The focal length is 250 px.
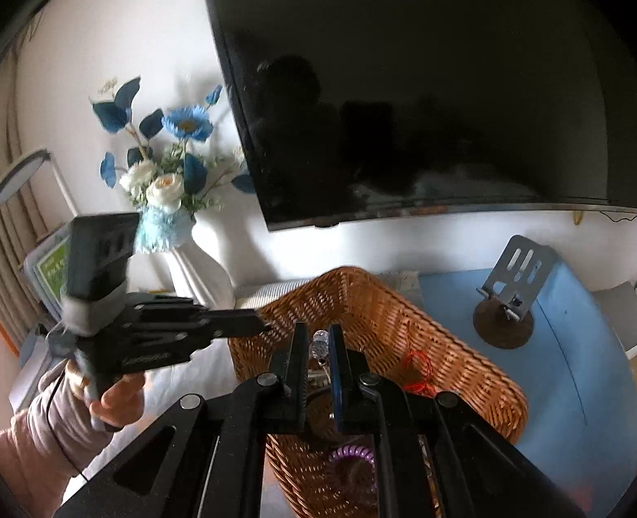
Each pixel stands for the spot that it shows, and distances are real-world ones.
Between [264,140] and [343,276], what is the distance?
19.8cm

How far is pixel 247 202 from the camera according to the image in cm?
37.5

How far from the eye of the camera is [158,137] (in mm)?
309

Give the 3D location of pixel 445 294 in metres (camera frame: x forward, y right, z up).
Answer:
(0.344, 0.190, -0.053)

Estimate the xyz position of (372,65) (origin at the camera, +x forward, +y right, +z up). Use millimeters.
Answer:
(160, 44, 159)

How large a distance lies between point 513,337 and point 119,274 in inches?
16.55

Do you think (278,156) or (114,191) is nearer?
(278,156)

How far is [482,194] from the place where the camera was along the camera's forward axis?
20.1 centimetres

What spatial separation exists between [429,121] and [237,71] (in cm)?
17.9

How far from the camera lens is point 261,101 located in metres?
0.195

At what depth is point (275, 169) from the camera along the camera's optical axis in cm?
23.3

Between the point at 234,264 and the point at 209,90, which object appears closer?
the point at 209,90

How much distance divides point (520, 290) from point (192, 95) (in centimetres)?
50.5

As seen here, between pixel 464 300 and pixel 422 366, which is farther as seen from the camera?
pixel 464 300

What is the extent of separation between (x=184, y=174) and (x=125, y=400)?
26.4 centimetres

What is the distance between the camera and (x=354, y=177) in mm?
222

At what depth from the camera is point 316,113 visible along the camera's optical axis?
195mm

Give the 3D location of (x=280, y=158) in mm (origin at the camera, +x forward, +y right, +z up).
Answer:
(225, -36, 95)

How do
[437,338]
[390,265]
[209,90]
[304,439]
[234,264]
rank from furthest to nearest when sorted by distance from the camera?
1. [234,264]
2. [390,265]
3. [209,90]
4. [437,338]
5. [304,439]

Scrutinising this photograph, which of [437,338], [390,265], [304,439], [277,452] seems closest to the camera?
[277,452]

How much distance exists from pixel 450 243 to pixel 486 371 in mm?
228

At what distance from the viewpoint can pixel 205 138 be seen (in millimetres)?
251

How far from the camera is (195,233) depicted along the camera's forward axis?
0.422 metres
